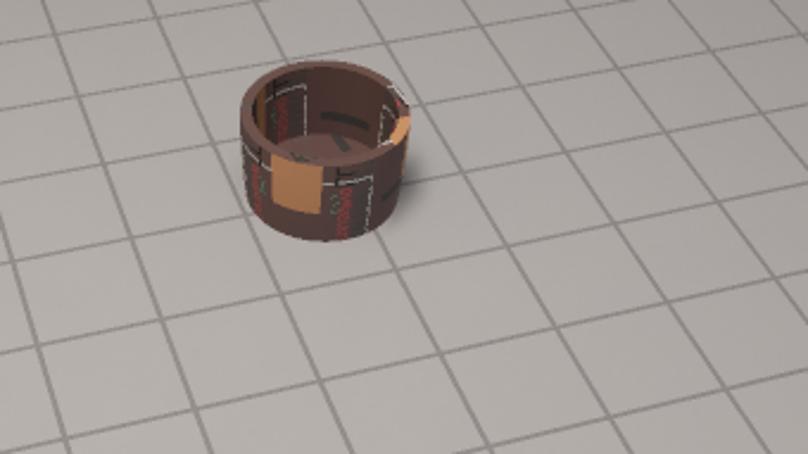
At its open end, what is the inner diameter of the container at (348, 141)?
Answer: 59 millimetres
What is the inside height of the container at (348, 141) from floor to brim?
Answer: 35 millimetres
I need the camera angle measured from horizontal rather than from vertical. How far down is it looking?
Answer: 42°
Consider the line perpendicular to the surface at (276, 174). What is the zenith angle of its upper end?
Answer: 88°
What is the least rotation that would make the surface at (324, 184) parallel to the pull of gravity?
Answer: 2°
